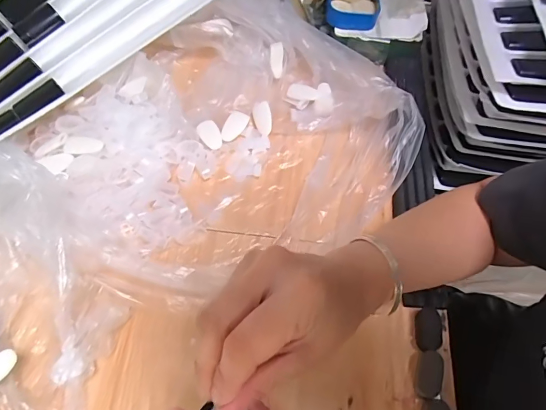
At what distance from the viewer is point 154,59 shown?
0.534 meters

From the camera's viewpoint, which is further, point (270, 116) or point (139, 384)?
point (270, 116)

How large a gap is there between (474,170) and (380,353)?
286mm

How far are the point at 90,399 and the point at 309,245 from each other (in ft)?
0.800

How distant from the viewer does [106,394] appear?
0.330 meters

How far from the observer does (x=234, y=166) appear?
443 millimetres

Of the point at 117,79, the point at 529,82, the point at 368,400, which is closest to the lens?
the point at 368,400

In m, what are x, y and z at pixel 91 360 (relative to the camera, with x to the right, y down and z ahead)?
(-0.155, 0.132, 0.321)

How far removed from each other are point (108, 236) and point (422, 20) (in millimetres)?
481

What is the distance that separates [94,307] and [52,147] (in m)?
0.203

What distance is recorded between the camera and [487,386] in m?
0.389

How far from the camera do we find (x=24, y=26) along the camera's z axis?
47.6cm

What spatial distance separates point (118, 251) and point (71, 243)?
0.047m

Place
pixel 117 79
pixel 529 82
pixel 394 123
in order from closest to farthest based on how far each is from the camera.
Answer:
pixel 529 82
pixel 394 123
pixel 117 79

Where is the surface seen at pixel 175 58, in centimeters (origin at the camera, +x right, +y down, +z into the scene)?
(-14.1, -21.1, 53.9)

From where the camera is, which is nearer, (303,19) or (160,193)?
(160,193)

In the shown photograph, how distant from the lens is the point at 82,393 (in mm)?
326

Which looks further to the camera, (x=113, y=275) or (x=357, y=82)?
(x=357, y=82)

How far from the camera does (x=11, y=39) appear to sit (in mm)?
478

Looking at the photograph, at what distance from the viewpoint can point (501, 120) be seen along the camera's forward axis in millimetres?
420

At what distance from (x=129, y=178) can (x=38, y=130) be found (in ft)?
0.487

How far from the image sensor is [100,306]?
0.348 metres

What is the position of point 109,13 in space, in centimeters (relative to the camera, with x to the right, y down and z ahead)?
(-21.2, -24.8, 48.5)
